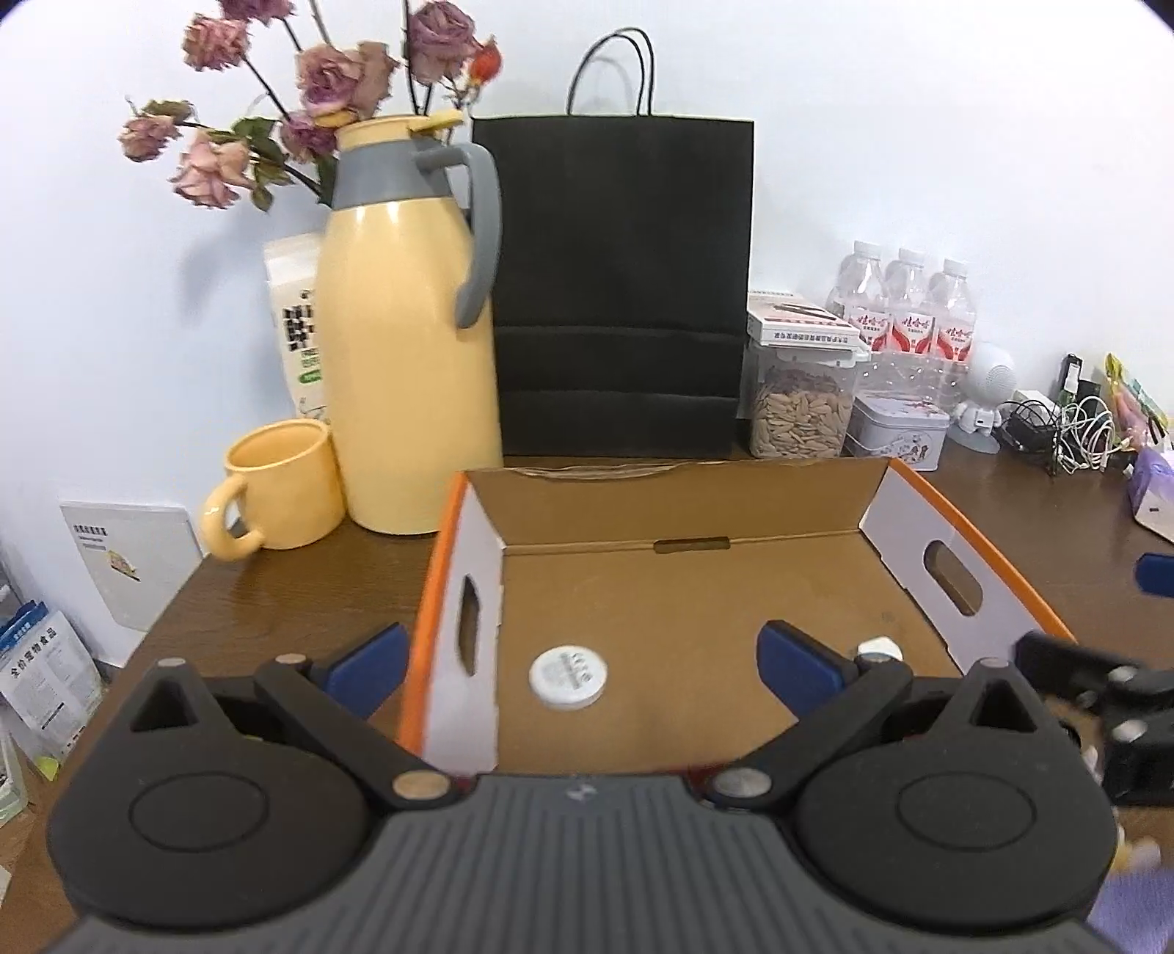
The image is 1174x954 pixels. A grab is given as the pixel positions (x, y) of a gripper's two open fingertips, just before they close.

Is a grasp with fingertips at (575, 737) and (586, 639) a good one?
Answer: Yes

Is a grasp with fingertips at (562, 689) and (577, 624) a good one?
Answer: No

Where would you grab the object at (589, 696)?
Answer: [[513, 685], [624, 682]]

